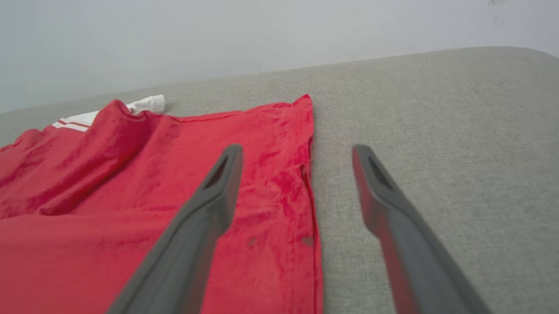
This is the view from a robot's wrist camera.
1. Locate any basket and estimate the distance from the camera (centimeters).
I don't see the basket anywhere in the frame.
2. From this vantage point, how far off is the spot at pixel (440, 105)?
Maybe 27.0 cm.
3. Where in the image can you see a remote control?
I can't answer that: there isn't a remote control in the photo.
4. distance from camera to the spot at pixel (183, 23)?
Close to 54.4 cm.
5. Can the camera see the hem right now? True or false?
True.
